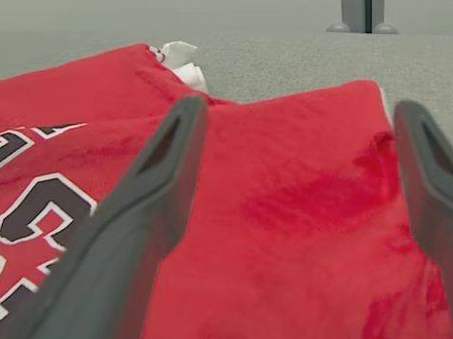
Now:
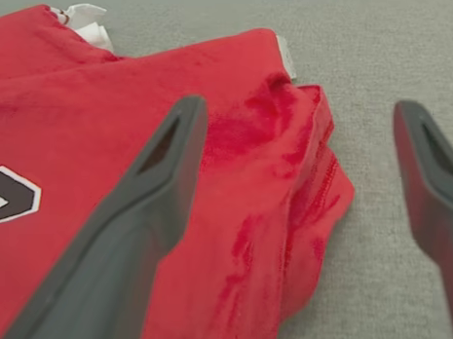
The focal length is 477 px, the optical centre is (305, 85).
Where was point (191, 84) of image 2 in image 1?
[293, 136]
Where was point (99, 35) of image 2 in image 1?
[196, 76]
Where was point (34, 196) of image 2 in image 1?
hidden
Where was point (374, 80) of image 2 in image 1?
out of view
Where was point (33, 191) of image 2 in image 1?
hidden
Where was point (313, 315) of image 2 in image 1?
out of view
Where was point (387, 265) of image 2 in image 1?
out of view
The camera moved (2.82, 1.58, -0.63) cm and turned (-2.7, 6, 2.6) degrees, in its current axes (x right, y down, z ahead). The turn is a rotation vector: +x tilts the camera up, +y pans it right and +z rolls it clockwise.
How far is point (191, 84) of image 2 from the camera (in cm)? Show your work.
Match in image 1: (293, 136)
Lens distortion: small
With the camera's turn undone = (293, 136) rotated by (2.7, -6, -2.6) degrees = (245, 115)
Disparity in x = 245 - 191 = 54 px
Pixels from centre = 245 - 305 = -60 px
Depth = (focal length * move right - pixels from centre * move ahead) / disparity = (477 * 2.82 - (-60) * (-0.63)) / 54 = (1345.14 - 37.8) / 54 = 1307.34 / 54 = 24.2 cm
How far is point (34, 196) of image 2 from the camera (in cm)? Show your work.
Match in image 1: hidden, so can't triangulate
Depth ≈ 21.2 cm
